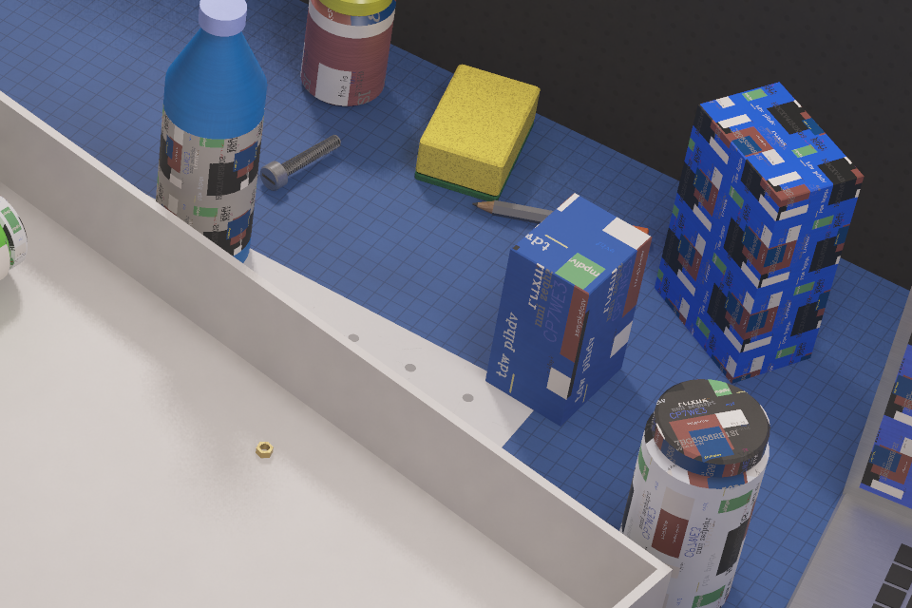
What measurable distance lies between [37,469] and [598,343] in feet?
1.203

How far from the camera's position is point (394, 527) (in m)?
1.882

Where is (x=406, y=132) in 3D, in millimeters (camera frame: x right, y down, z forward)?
(-36, -123, 2159)

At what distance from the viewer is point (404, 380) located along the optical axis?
1.874 m

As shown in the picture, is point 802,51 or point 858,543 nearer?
point 858,543

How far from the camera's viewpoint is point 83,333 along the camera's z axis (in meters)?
1.969

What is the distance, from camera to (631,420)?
1980 mm

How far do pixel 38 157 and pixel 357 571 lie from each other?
37.9cm

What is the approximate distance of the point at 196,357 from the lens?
6.452 ft

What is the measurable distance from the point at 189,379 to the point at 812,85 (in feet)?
1.726

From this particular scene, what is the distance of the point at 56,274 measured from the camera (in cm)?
200.6

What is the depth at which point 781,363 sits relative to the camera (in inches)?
79.88

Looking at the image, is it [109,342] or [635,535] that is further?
[109,342]

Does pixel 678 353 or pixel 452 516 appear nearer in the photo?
pixel 452 516

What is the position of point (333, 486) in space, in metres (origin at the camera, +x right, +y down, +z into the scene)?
(-0.077, 0.115, 1.900)

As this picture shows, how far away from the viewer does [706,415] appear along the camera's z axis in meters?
1.782

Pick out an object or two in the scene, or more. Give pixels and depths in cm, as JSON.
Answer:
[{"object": "bottle", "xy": [214, 129], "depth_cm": 193.4}, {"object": "jar", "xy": [698, 486], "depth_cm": 176.8}]

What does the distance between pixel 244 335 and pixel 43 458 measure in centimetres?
15.9
